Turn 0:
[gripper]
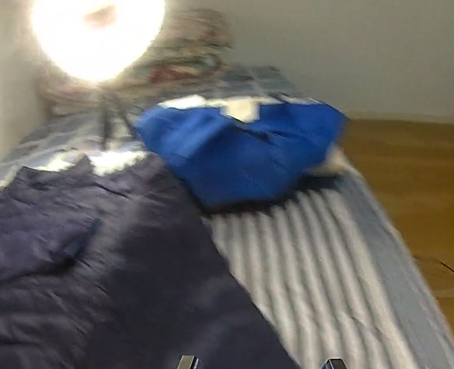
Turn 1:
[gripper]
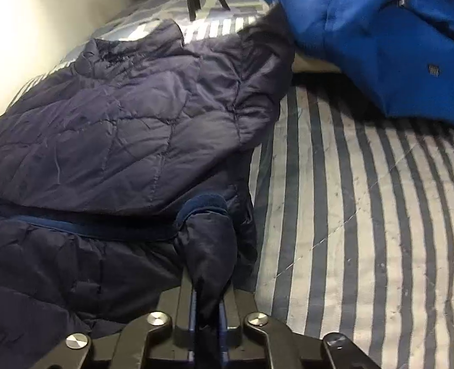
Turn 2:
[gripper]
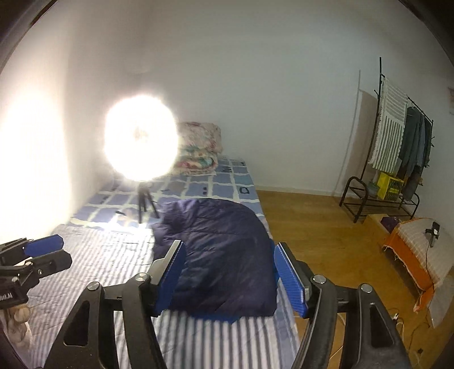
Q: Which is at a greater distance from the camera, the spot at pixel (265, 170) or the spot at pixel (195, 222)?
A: the spot at pixel (265, 170)
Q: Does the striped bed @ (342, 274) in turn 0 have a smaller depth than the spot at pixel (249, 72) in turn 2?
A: yes
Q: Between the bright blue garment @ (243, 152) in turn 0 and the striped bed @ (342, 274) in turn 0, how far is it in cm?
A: approximately 22.6cm
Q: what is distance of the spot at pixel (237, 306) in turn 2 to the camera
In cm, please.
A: approximately 29.7cm
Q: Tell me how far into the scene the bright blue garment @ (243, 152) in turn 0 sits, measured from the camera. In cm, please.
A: approximately 51.9cm
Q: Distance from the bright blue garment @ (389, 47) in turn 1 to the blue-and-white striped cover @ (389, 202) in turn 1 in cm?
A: approximately 13.4cm
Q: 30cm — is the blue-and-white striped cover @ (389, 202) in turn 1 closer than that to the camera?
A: yes
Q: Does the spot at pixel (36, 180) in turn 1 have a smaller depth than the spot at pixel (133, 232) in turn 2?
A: yes
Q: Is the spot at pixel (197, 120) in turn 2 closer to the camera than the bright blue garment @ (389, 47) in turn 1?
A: no
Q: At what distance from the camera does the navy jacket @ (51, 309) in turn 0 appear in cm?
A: approximately 36.6cm
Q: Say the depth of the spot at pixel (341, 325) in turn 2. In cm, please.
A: approximately 53.7cm
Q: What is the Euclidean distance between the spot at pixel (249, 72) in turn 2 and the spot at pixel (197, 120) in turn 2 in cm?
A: approximately 62.6cm
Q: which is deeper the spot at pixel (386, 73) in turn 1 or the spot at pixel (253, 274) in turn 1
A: the spot at pixel (386, 73) in turn 1
